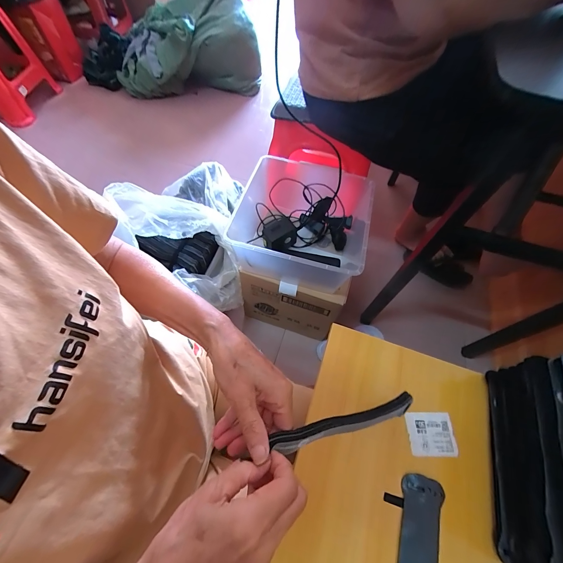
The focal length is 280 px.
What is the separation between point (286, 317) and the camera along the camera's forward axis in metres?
0.84

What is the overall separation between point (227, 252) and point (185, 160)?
51.73 inches

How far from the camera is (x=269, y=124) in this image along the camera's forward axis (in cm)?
145.9

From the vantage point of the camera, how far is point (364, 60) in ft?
1.83

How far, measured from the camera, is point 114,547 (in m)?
0.23

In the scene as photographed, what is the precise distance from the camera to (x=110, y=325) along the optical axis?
224mm

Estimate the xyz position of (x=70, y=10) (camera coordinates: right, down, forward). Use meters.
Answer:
(-1.345, -1.729, 1.755)

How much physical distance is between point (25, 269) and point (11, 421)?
91 mm

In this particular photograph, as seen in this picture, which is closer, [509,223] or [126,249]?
[126,249]

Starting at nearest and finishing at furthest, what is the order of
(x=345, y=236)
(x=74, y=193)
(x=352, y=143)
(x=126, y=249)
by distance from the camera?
(x=74, y=193) → (x=126, y=249) → (x=352, y=143) → (x=345, y=236)

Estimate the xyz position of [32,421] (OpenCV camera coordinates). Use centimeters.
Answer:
(-14.9, 8.4, 16.5)

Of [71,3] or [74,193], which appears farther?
[71,3]

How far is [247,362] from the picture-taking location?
9.83 inches

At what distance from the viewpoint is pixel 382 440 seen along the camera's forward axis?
337 mm

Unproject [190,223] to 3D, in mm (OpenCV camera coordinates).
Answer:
(-237, -152, 716)

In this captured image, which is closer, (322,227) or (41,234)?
(41,234)

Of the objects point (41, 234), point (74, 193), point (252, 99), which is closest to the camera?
point (41, 234)

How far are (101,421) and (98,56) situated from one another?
89.60 inches

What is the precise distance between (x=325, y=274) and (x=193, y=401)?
0.36 m

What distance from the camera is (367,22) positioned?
503mm

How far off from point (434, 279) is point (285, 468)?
3.405 ft

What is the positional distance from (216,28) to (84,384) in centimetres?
215.8

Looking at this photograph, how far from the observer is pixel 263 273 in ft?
2.25
